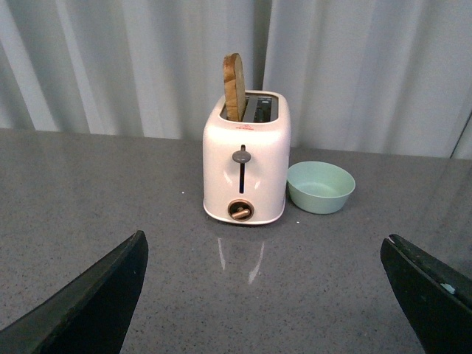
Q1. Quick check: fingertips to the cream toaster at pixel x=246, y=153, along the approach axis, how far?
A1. approximately 264 millimeters

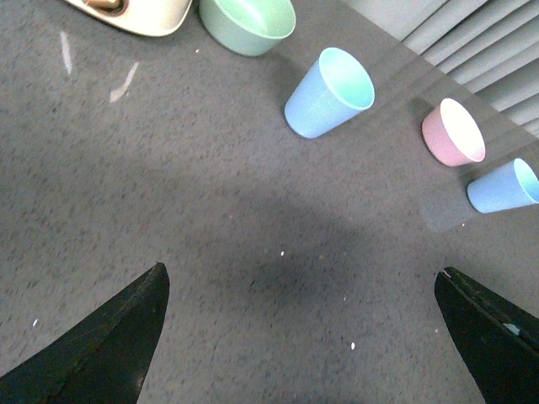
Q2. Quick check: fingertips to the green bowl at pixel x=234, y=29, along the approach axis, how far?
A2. approximately 325 millimeters

